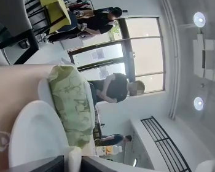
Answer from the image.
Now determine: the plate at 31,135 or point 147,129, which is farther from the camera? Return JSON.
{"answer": "point 147,129"}

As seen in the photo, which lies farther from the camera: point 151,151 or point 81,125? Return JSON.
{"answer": "point 151,151"}

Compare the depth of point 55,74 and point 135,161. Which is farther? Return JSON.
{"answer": "point 135,161"}

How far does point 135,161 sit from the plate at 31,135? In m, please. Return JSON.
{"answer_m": 4.95}

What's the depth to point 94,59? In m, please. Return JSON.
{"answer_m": 3.96}

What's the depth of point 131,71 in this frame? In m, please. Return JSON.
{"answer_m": 4.18}

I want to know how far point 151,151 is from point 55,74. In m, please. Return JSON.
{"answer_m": 3.77}

